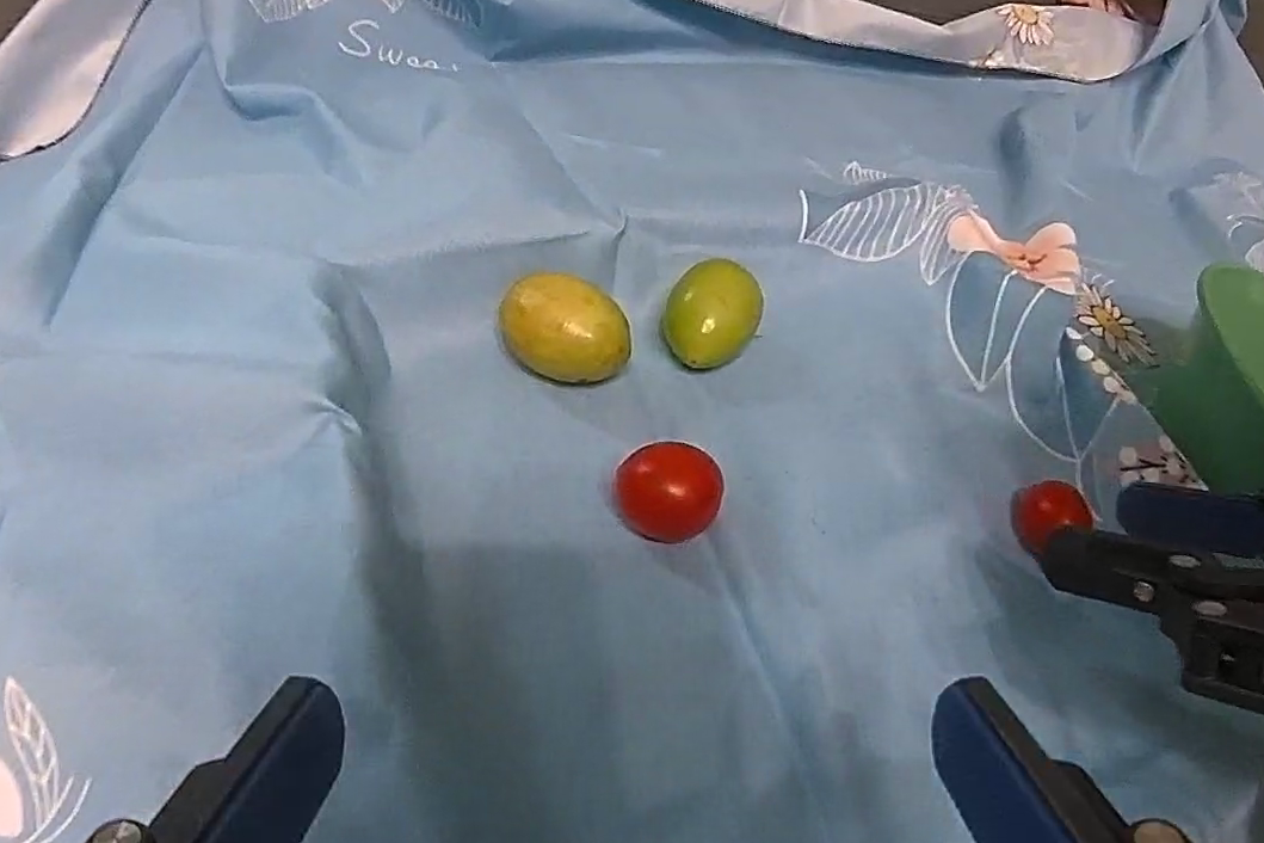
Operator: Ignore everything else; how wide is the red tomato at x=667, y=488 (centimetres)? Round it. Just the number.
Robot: 3
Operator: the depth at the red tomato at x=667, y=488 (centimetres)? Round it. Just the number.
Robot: 20
